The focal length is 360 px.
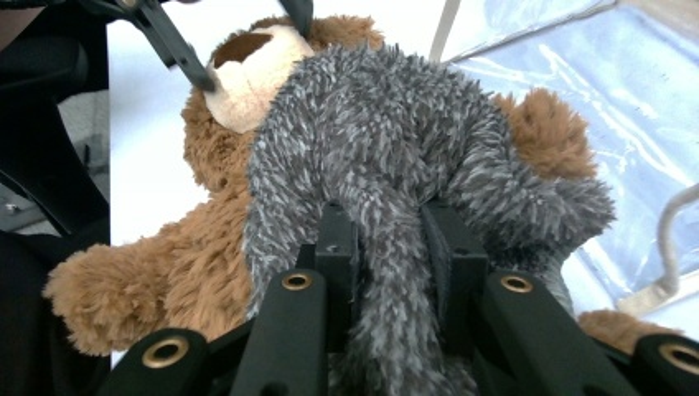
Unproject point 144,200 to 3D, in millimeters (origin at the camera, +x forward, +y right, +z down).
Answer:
(284, -163, 2)

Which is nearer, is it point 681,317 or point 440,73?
point 440,73

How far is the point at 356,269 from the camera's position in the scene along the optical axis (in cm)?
7.8

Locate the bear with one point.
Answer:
(167,266)

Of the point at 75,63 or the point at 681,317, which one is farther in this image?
the point at 75,63

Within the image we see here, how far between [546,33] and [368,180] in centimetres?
34.2

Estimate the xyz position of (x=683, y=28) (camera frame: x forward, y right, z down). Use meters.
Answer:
(0.319, 0.298, -0.151)

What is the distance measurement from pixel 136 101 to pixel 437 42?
0.965 ft

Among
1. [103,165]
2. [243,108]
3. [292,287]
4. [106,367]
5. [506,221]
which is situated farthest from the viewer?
[103,165]

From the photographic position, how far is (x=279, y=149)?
0.360 feet

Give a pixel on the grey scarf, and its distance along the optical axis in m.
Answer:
[388, 124], 0.096 m

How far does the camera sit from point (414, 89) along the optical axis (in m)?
0.110

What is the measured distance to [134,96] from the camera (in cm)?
35.9

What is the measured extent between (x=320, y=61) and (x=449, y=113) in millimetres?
55

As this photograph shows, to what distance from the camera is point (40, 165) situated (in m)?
0.422

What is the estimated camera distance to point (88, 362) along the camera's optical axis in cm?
27.8

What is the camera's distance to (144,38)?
0.417 metres

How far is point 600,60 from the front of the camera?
1.013 feet

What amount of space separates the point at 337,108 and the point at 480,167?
0.147ft

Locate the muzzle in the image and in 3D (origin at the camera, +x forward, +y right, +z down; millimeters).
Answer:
(249, 75), at (173, -48, -59)
